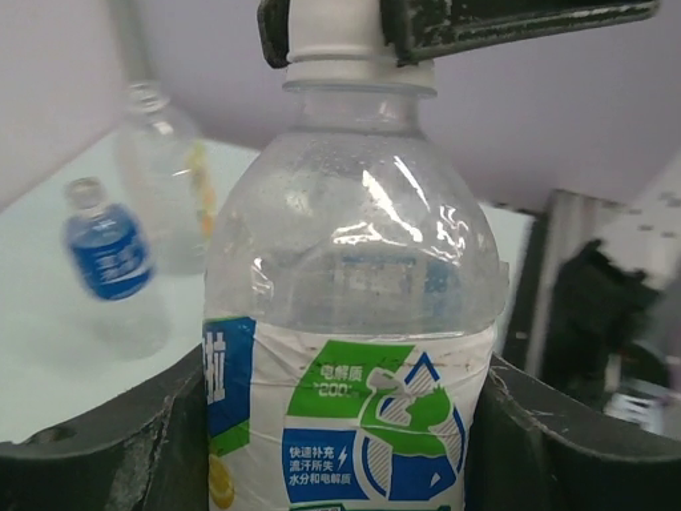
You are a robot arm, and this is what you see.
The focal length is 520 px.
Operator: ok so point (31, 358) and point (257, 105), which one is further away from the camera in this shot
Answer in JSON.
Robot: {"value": "point (257, 105)"}
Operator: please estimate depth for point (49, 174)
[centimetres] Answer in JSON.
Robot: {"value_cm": 80.6}
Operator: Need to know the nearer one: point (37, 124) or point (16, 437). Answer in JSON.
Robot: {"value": "point (16, 437)"}
